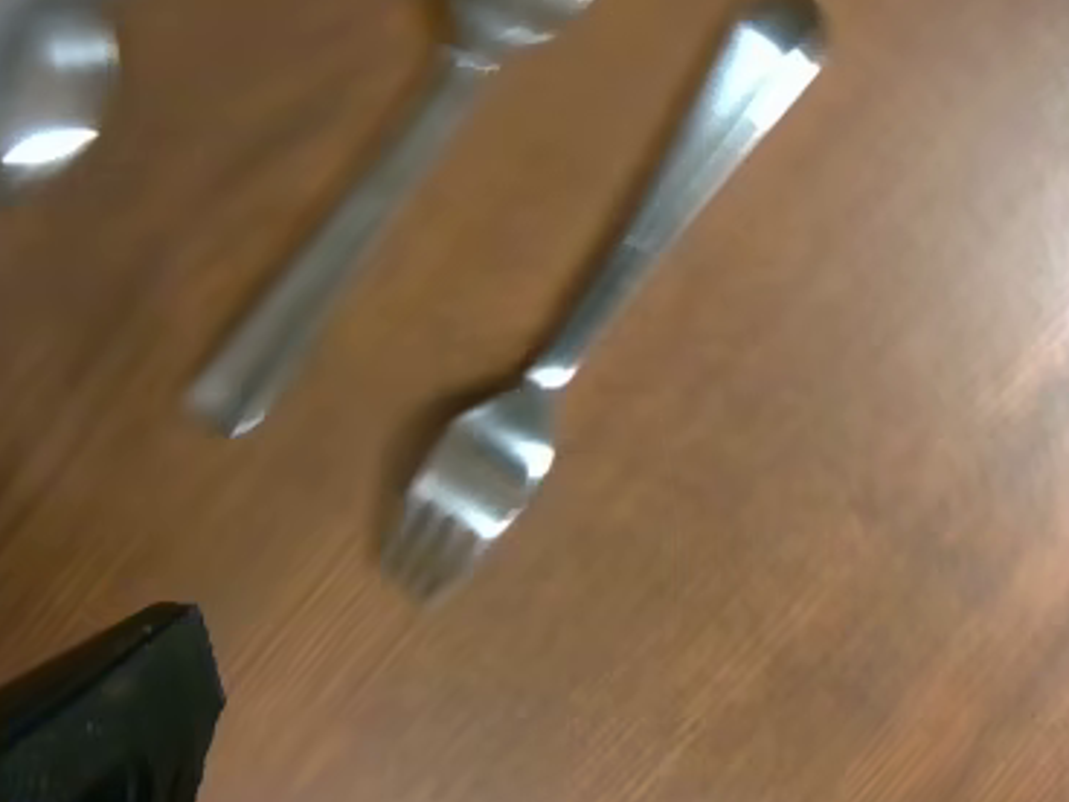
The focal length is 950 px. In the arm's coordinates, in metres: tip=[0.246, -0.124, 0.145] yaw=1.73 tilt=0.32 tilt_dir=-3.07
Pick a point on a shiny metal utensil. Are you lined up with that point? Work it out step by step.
Shiny metal utensil: at (489, 460)
Spot straight below the gripper: (636, 379)
Error right in the image ≈ -0.038 m
Error up in the image ≈ -0.022 m
Image right, in the arm's axes = (cos(yaw), sin(yaw)) = (cos(1.73), sin(1.73)) = (-0.159, 0.987)
Image up, in the arm's axes = (-sin(yaw), cos(yaw)) = (-0.987, -0.159)
Move = error right × image right + error up × image up = -0.038 × (-0.159, 0.987) + (-0.022) × (-0.987, -0.159) = (0.028, -0.034) m
New position = tip + move = (0.246, -0.124) + (0.028, -0.034) = (0.274, -0.158) m
Length of the move = √(0.028² + (-0.034)²) = 0.044 m
Lined up (within 0.02 m)? 0.044 ≥ 0.02, so no
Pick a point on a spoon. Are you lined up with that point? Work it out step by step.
Spoon: at (15, 53)
Spot straight below the gripper: (636, 379)
Error right in the image ≈ -0.154 m
Error up in the image ≈ 0.081 m
Image right, in the arm's axes = (cos(yaw), sin(yaw)) = (cos(1.73), sin(1.73)) = (-0.159, 0.987)
Image up, in the arm's axes = (-sin(yaw), cos(yaw)) = (-0.987, -0.159)
Move = error right × image right + error up × image up = -0.154 × (-0.159, 0.987) + 0.081 × (-0.987, -0.159) = (-0.055, -0.165) m
New position = tip + move = (0.246, -0.124) + (-0.055, -0.165) = (0.191, -0.289) m
Length of the move = √((-0.055)² + (-0.165)²) = 0.174 m
Lined up (within 0.02 m)? 0.174 ≥ 0.02, so no
